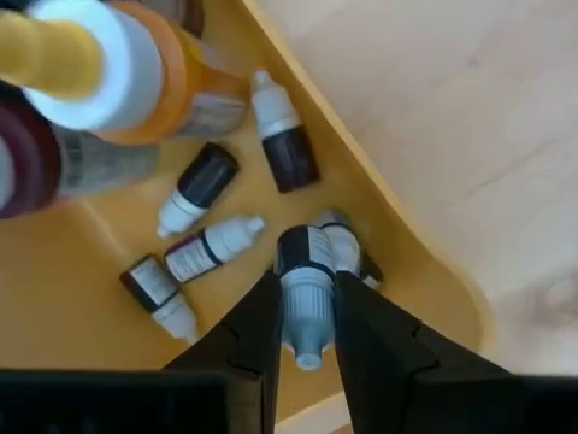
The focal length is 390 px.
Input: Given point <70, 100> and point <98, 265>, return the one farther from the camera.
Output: Point <98, 265>
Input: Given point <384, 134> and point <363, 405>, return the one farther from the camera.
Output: Point <384, 134>
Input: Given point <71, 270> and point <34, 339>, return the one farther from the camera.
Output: Point <71, 270>
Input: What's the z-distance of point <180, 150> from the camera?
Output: 176 millimetres
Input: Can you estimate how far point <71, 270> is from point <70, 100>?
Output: 113 millimetres
